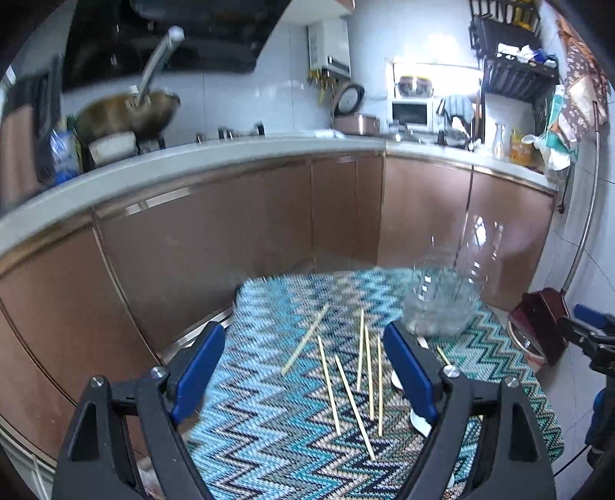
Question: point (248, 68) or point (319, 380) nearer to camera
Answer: It's point (319, 380).

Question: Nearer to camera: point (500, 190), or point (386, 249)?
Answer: Point (500, 190) is in front.

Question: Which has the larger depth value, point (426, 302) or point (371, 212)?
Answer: The more distant is point (371, 212).

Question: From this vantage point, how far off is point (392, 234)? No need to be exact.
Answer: Approximately 121cm.

